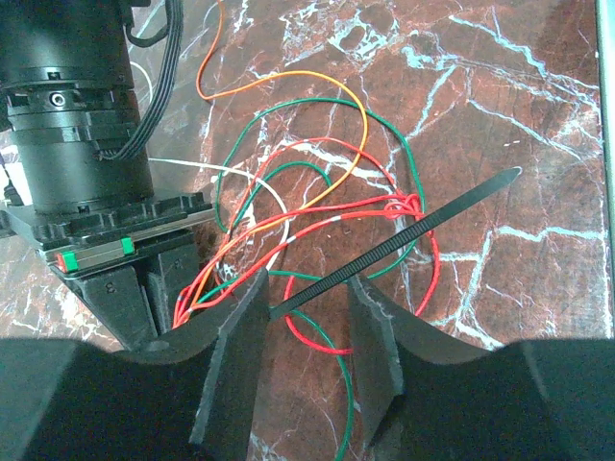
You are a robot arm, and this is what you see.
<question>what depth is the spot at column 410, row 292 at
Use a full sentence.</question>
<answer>Seen from the camera, the spot at column 410, row 292 lies at a depth of 0.172 m.</answer>
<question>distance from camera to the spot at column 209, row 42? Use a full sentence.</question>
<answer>In camera coordinates, the spot at column 209, row 42 has a depth of 0.321 m.</answer>
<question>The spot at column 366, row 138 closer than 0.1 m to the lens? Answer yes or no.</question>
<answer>no</answer>
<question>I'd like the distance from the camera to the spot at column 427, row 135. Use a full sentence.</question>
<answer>From where the picture was taken, the spot at column 427, row 135 is about 0.197 m away.</answer>
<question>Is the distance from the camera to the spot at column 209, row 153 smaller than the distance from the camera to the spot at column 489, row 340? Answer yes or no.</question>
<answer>no</answer>
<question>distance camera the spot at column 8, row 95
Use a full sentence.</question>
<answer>Along the camera's viewing axis, the spot at column 8, row 95 is 0.158 m out.</answer>
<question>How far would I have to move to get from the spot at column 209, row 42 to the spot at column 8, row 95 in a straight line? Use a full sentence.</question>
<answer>In the real scene, the spot at column 209, row 42 and the spot at column 8, row 95 are separated by 0.198 m, point to point.</answer>
